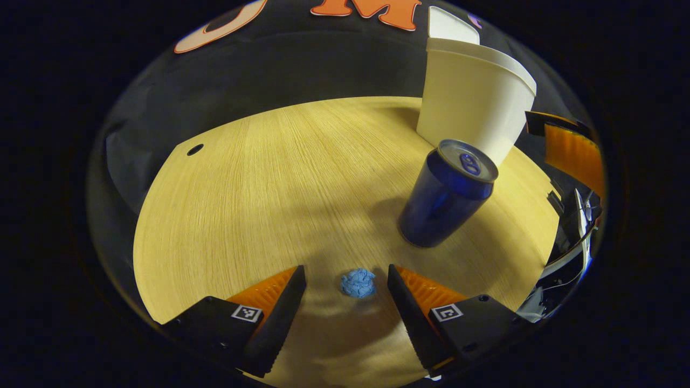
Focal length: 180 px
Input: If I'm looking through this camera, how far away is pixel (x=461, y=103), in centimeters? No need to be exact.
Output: 19cm
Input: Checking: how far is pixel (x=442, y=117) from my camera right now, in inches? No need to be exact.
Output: 10in
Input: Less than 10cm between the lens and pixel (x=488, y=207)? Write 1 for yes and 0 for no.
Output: 0
